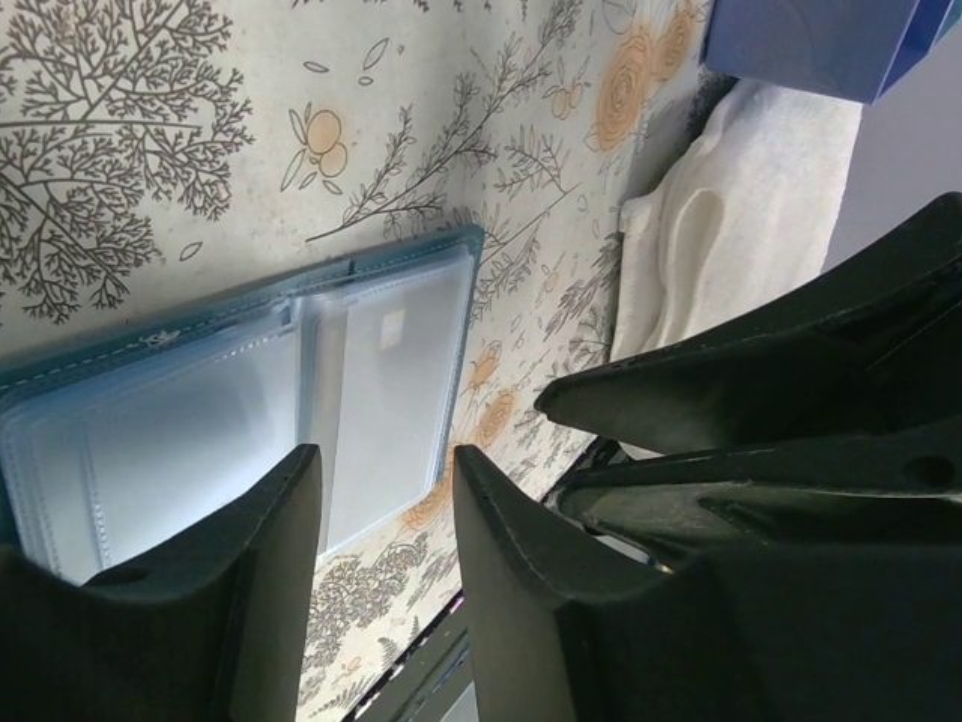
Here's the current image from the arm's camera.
Operator: Compute the distance along the gripper's forward axis from the finger tips to the adjoining purple plastic bin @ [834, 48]. Use cm. Roughly is fine.
Robot: approximately 17cm
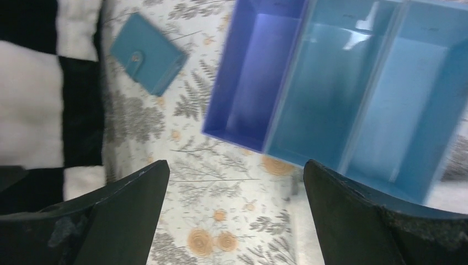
Operator: Compute the distance along the gripper's forward axis from the finger tips to the blue card holder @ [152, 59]. Use cm. Roughly is fine.
Robot: approximately 21cm
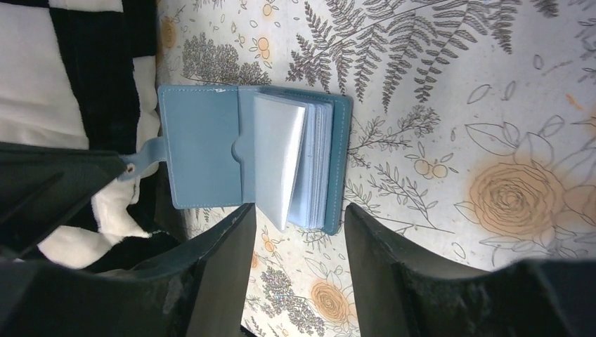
Operator: Compute the distance along the gripper's forward axis from the finger tips to the blue card holder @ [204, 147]. Use cm. Roughly is fine.
Robot: approximately 9cm
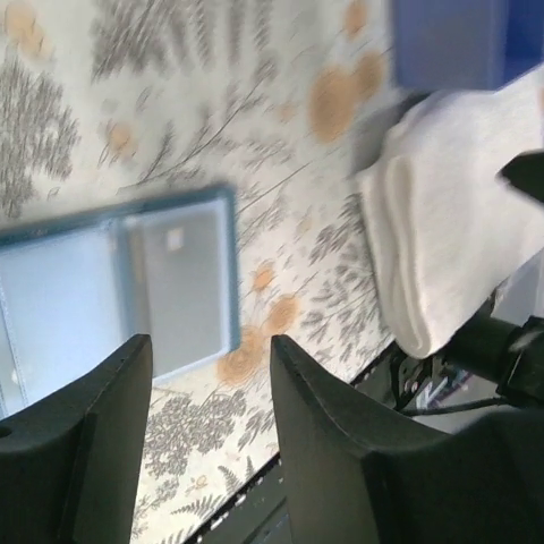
Operator: Compute the distance along the gripper's forward axis from the finger tips to the adjoining purple plastic bin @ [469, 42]. Use cm. Roughly is fine.
Robot: approximately 22cm
